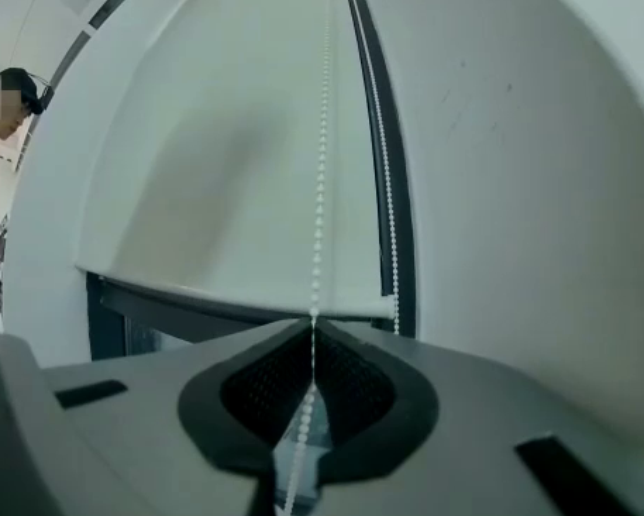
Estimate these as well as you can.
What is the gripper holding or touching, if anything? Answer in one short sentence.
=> A white beaded chain runs between the gripper's black fingertips.
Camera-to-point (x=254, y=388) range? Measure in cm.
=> ~7.4 centimeters
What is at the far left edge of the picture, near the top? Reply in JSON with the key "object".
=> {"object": "a person wearing a dark cap"}
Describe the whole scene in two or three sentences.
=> A gripper with black fingertips is in front of a window with a pale roller blind that is mostly lowered. White beaded cords hang in front of the blind and beside it, next to a plain light-coloured wall. Part of a person can be seen at the left edge.
